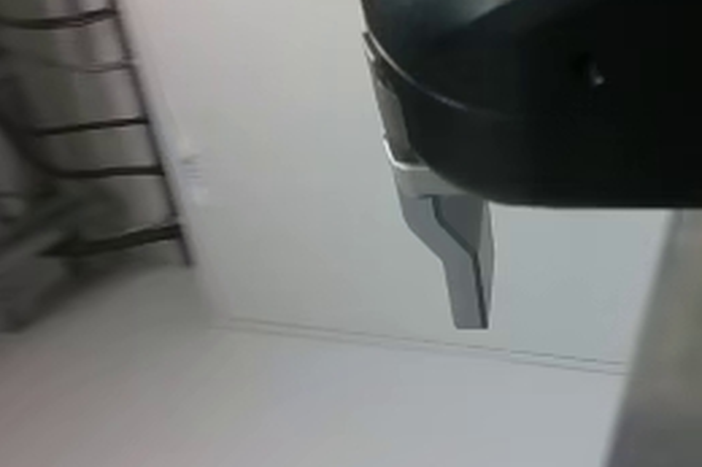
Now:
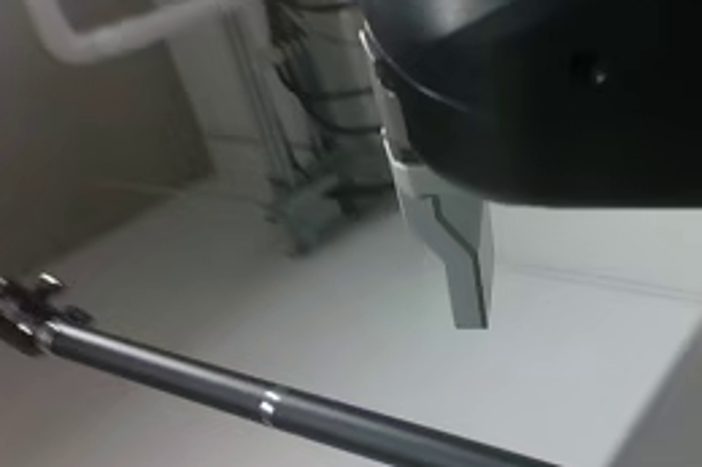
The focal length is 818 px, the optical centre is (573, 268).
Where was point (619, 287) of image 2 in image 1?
[422, 343]
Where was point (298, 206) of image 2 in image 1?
[6, 268]
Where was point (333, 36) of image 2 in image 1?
[48, 58]
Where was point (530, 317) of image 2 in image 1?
[318, 385]
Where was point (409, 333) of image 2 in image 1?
[162, 417]
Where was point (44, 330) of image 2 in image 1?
out of view
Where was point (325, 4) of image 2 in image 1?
[39, 20]
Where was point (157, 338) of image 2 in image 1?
out of view
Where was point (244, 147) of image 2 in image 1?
out of view
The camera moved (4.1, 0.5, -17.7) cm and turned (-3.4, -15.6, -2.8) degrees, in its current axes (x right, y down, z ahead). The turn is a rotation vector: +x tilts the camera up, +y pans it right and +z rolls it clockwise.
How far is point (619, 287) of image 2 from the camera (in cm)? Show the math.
Same point in image 1: (422, 343)
Lens distortion: small
With the camera's turn undone = (422, 343) rotated by (3.4, 15.6, 2.8) degrees = (644, 291)
Disparity in x = 644 - 619 = 25 px
Pixels from centre = 644 - 573 = 71 px
Depth = (focal length · move right - pixels from centre · move ahead) / disparity = (818 · 4.1 - 71 · (-17.7)) / 25 = (3353.8 - (-1256.7)) / 25 = 4610.5 / 25 = 184.4 cm
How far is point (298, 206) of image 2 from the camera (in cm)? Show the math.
Same point in image 1: (6, 268)
Lens distortion: small
With the camera's turn undone = (6, 268) rotated by (3.4, 15.6, 2.8) degrees = (290, 203)
Disparity in x = 290 - 298 = -8 px, too small to triangulate
Depth ≈ 210.0 cm
